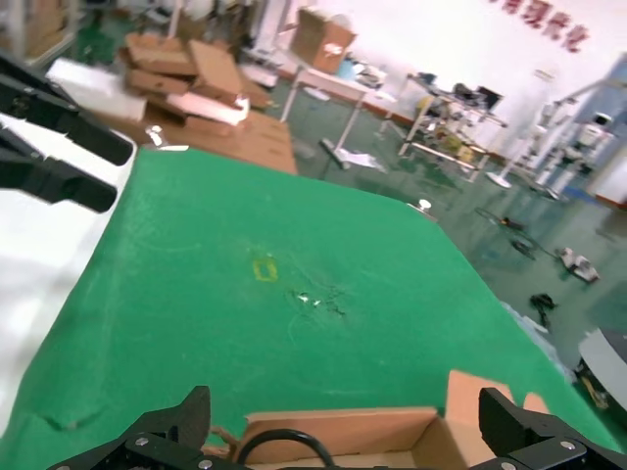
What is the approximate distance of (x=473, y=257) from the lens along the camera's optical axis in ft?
9.228

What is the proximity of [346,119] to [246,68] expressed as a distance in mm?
1244

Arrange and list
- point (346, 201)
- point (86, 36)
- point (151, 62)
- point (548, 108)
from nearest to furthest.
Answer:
1. point (346, 201)
2. point (151, 62)
3. point (86, 36)
4. point (548, 108)

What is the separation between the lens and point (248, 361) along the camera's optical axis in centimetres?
36.8

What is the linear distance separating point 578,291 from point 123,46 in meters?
3.418

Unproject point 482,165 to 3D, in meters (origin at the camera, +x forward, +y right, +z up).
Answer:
(5.162, 2.253, 0.965)

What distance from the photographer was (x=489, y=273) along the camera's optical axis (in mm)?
2668

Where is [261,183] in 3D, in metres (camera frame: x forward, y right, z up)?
(0.673, -0.095, 0.094)

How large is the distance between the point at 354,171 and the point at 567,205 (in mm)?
3744

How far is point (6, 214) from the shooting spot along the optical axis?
1.290 ft

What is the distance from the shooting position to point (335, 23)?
8.073ft

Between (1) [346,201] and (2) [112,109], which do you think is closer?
(1) [346,201]

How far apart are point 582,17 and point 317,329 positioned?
5.688 metres

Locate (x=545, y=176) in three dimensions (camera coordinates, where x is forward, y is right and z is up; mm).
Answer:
(5194, 3132, 828)

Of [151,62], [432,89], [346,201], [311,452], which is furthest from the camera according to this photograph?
[432,89]

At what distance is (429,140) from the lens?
467.6 cm

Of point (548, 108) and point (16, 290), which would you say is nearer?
point (16, 290)

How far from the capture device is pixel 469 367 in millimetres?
489

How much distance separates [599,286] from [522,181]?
2436mm

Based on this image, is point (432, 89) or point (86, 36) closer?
point (86, 36)

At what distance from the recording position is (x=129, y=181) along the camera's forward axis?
518 millimetres

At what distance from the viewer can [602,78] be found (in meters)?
4.808

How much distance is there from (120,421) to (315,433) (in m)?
0.146
